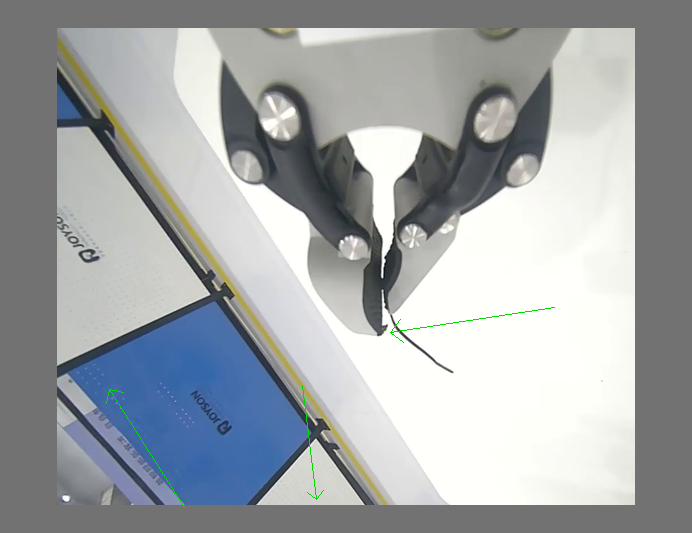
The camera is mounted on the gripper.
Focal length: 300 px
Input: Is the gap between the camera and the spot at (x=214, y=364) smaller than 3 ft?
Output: nope
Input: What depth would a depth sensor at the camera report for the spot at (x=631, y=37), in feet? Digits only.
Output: 0.6
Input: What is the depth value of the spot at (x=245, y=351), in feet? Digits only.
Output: 7.4
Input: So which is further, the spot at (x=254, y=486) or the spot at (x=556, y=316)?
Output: spot at (x=254, y=486)
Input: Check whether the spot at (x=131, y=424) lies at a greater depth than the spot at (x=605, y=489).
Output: yep
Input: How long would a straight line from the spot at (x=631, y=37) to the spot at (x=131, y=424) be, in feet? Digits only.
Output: 7.9
